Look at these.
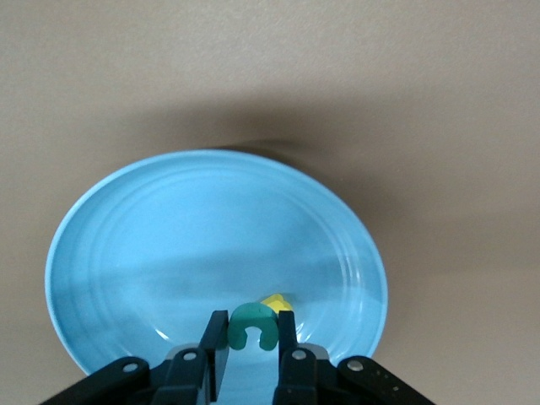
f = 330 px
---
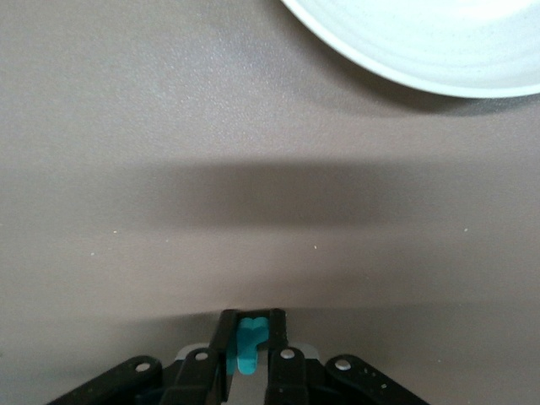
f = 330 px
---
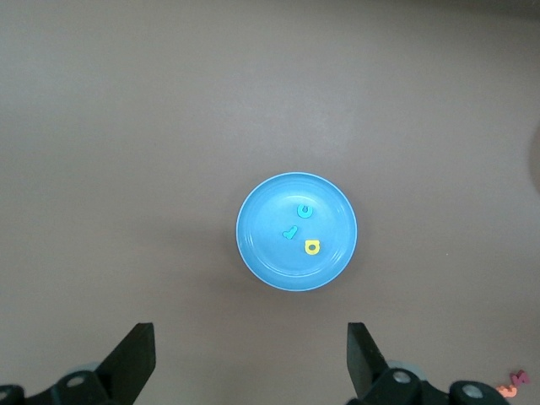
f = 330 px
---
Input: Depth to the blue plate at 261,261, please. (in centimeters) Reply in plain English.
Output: That's 55.4 centimetres.
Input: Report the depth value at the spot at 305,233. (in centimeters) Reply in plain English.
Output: 55.2 centimetres or so.
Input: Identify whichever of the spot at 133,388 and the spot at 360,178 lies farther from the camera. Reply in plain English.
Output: That's the spot at 360,178.
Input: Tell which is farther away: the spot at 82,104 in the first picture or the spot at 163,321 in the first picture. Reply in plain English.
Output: I'd go with the spot at 163,321 in the first picture.
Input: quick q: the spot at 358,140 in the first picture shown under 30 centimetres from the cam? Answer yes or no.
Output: yes
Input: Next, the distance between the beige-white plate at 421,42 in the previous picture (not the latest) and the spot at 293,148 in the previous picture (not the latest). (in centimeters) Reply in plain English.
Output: I get 6.6 centimetres.
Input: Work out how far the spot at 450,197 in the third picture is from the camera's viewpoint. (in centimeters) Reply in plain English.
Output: Its depth is about 54.2 centimetres.
